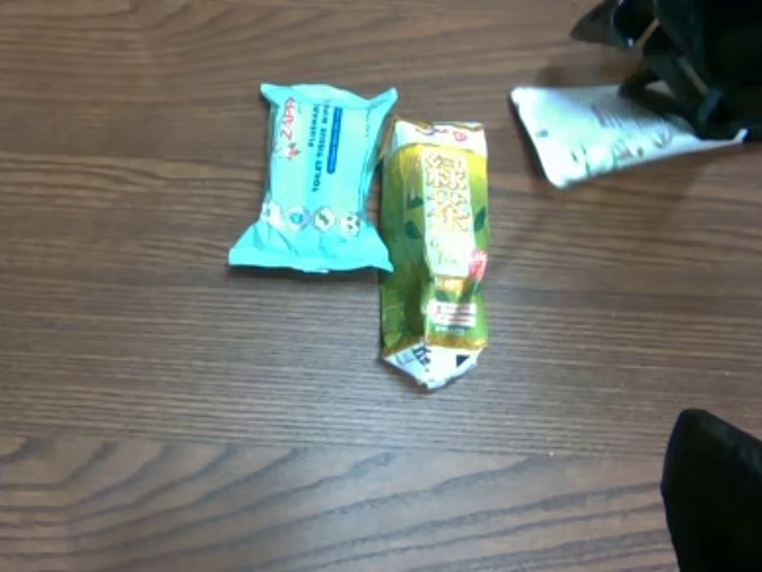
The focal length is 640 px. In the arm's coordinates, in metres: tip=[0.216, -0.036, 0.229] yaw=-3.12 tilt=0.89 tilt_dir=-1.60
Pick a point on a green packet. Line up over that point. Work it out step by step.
Green packet: pixel (431, 212)
Where the gripper would land: (286, 490)
Error right in the image ≈ 0.069 m
Error up in the image ≈ 0.130 m
Image right, in the arm's axes = (cos(yaw), sin(yaw)) = (cos(-3.12), sin(-3.12)) = (-1.000, -0.022)
Image up, in the arm's axes = (-sin(yaw), cos(yaw)) = (0.022, -1.000)
Move = error right × image right + error up × image up = 0.069 × (-1.000, -0.022) + 0.130 × (0.022, -1.000) = (-0.066, -0.132) m
New position = tip + move = (0.216, -0.036) + (-0.066, -0.132) = (0.150, -0.168) m
Length of the move = √((-0.066)² + (-0.132)²) = 0.148 m
Lined up to begin with (within 0.02 m)? 0.148 ≥ 0.02, so no
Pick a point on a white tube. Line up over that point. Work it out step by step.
White tube: pixel (594, 132)
Where the gripper would land: (286, 490)
Error right in the image ≈ 0.182 m
Error up in the image ≈ 0.204 m
Image right, in the arm's axes = (cos(yaw), sin(yaw)) = (cos(-3.12), sin(-3.12)) = (-1.000, -0.022)
Image up, in the arm's axes = (-sin(yaw), cos(yaw)) = (0.022, -1.000)
Move = error right × image right + error up × image up = 0.182 × (-1.000, -0.022) + 0.204 × (0.022, -1.000) = (-0.178, -0.208) m
New position = tip + move = (0.216, -0.036) + (-0.178, -0.208) = (0.038, -0.244) m
Length of the move = √((-0.178)² + (-0.208)²) = 0.274 m
Lined up to begin with (within 0.02 m)? 0.274 ≥ 0.02, so no
